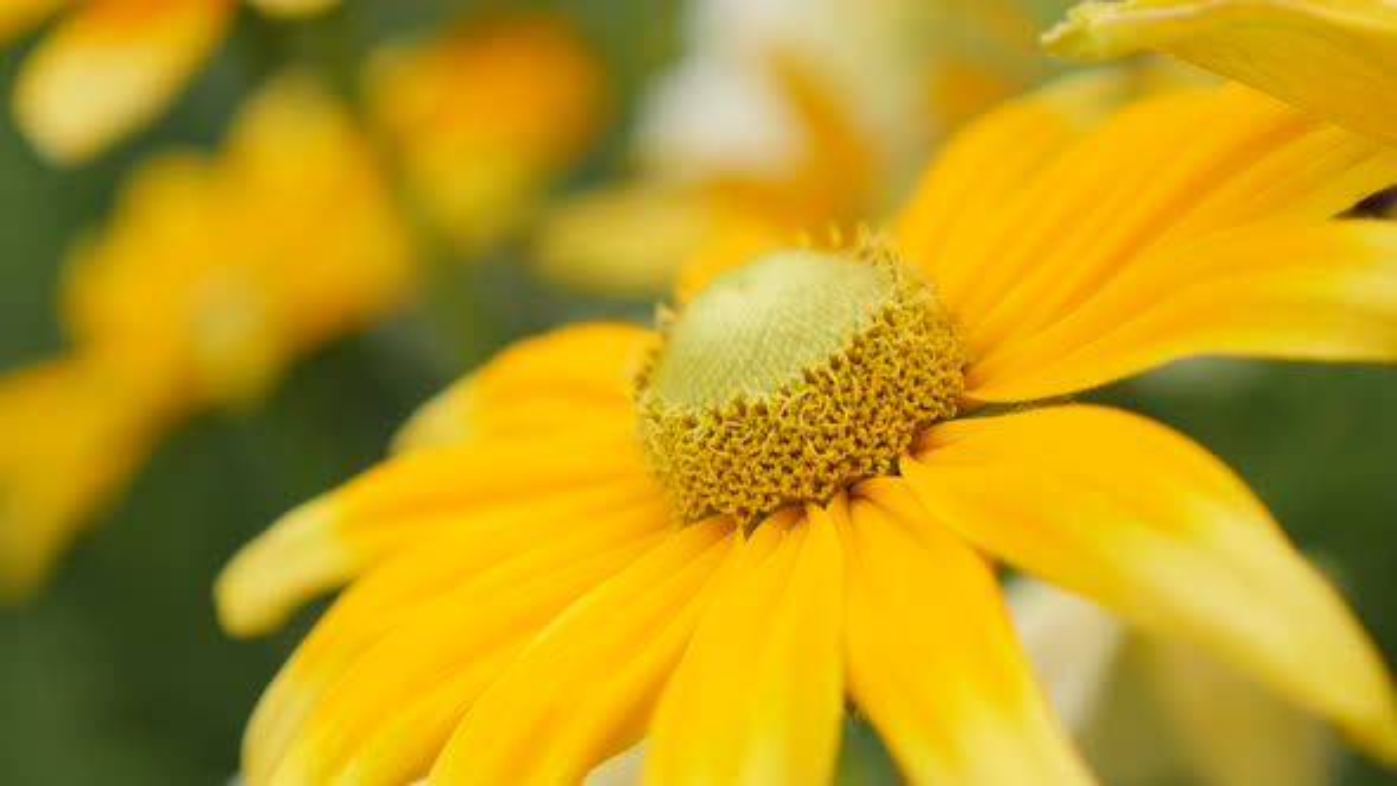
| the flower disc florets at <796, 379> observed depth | 0.167 metres |
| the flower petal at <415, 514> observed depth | 0.180 metres |
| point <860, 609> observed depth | 0.148 metres |
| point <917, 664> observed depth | 0.142 metres |
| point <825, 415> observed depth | 0.165 metres |
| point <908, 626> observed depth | 0.145 metres |
